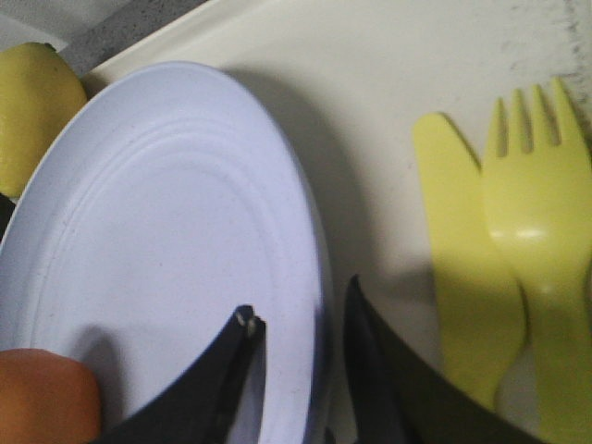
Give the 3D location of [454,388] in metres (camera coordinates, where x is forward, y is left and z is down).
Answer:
(0.075, -0.026, 0.029)

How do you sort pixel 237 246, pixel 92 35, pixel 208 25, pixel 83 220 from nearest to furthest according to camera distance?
pixel 237 246 < pixel 208 25 < pixel 83 220 < pixel 92 35

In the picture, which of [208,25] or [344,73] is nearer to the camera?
[344,73]

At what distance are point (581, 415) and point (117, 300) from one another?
0.189 m

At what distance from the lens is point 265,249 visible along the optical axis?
0.553 ft

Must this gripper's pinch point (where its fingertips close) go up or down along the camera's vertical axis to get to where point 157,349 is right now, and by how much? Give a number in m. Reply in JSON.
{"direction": "down", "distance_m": 0.026}

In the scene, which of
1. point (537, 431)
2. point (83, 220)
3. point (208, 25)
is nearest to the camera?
point (537, 431)

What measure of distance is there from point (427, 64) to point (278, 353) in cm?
10.6

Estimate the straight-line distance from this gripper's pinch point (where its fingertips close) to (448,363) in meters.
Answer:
0.037

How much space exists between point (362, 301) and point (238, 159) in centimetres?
9.7

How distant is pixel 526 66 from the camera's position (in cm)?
12.3

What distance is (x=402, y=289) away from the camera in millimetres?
132

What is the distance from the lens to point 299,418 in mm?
140

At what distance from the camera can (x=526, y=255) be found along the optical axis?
0.357ft

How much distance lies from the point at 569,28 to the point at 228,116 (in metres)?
0.120

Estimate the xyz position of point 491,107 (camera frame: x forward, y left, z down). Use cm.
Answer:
(12.7, -5.5, -2.9)

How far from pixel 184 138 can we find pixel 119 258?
68mm

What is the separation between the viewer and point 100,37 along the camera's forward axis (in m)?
0.304

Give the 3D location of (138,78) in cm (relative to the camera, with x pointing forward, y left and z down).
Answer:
(19.4, 6.5, -5.6)

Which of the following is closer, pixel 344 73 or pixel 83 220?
pixel 344 73

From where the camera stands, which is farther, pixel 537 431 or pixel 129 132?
pixel 129 132

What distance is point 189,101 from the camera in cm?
19.9

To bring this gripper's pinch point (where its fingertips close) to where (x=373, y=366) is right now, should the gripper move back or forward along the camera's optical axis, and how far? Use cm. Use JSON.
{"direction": "back", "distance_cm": 3.3}

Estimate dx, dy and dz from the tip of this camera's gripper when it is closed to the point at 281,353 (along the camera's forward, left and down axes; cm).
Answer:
(3.6, 0.7, 1.6)

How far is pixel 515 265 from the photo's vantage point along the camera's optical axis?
0.110 m

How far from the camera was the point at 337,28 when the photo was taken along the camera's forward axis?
17.2 centimetres

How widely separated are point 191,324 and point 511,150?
0.132m
